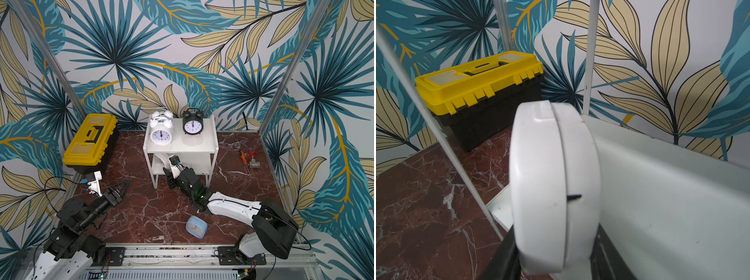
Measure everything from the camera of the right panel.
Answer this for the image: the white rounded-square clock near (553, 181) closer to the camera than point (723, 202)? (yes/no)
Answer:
Yes
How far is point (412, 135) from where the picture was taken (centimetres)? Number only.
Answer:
48.3
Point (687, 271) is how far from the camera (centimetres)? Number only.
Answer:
11.9
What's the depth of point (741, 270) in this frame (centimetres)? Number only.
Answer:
12.1
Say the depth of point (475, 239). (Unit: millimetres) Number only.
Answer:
281
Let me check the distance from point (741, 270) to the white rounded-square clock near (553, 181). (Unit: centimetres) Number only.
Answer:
16.0
